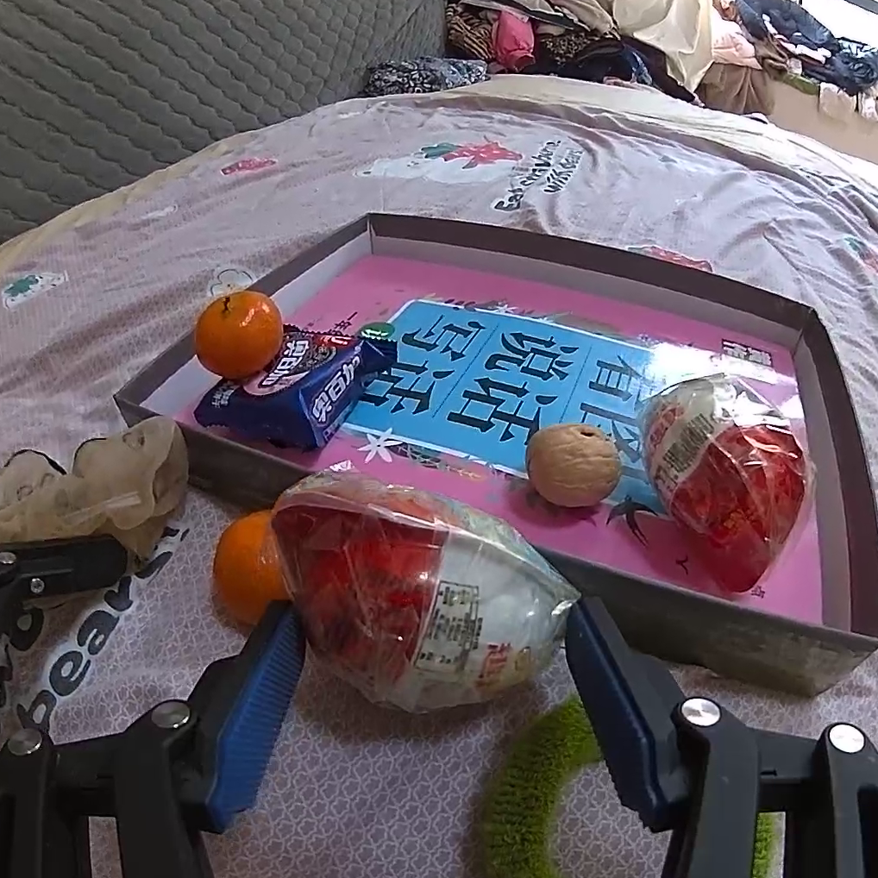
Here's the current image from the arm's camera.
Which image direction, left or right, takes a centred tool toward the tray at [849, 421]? right
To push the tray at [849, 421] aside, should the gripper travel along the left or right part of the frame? right
